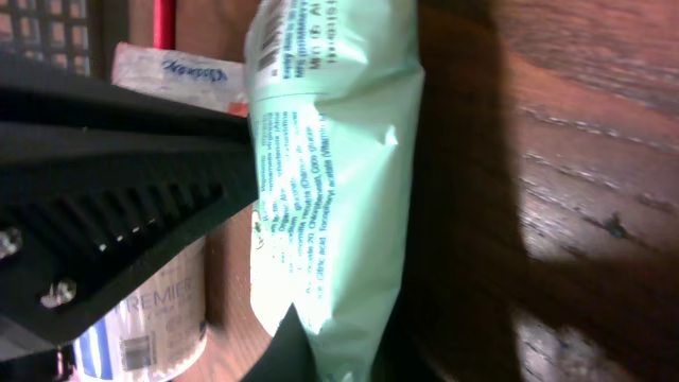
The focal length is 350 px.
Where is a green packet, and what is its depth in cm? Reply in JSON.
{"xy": [335, 74], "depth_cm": 5.7}
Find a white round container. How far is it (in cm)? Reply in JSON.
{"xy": [142, 345], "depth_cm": 19.1}
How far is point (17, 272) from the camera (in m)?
0.081
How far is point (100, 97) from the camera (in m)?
0.087
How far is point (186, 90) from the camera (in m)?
0.135
